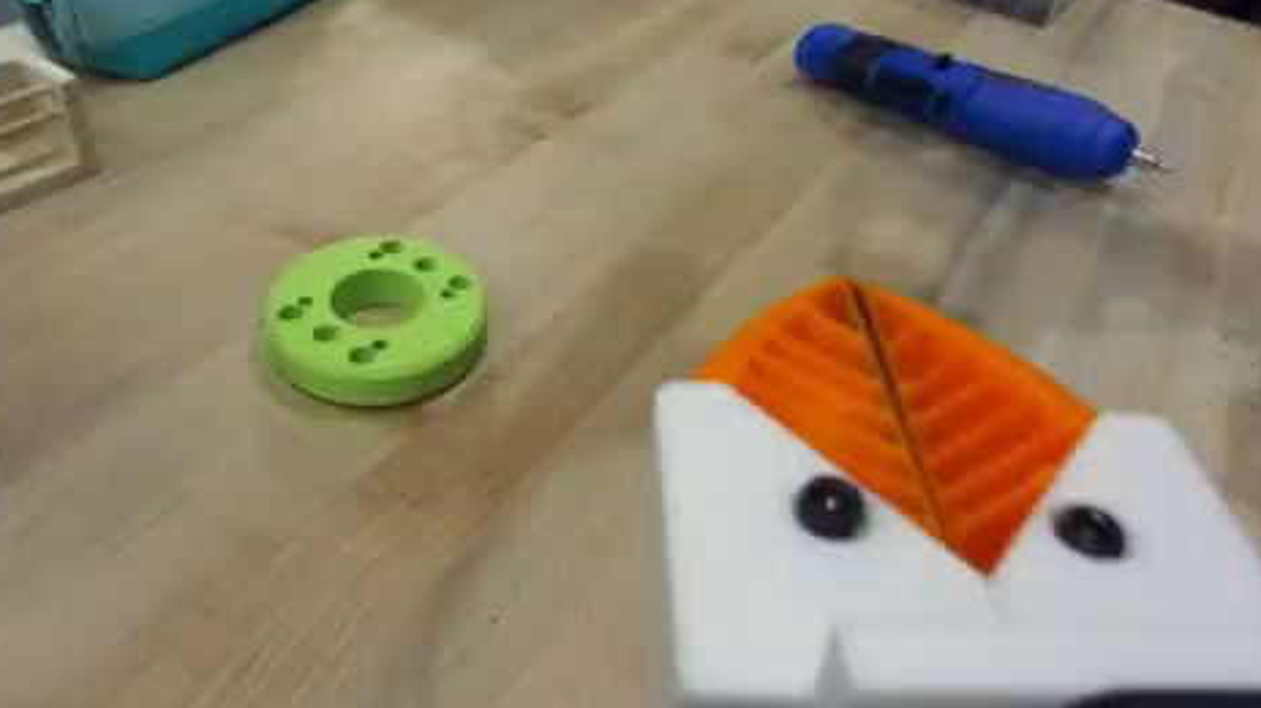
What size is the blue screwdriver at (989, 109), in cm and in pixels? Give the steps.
Actual span ≈ 22.9 cm
Endpoints: (799, 46), (1166, 169)
Span in pixels = √((1166 − 799)² + (169 − 46)²) = 387 px
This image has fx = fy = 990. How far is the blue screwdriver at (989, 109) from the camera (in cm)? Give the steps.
Depth = focal length × actual span / span in pixels = 990 × 22.9 / 387 = 58.6 cm
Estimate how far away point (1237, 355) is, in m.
0.470
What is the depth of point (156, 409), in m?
0.373
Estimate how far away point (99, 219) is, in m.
0.460
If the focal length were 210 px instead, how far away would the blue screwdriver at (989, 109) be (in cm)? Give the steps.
Depth = focal length × actual span / span in pixels = 210 × 22.9 / 387 = 12.4 cm
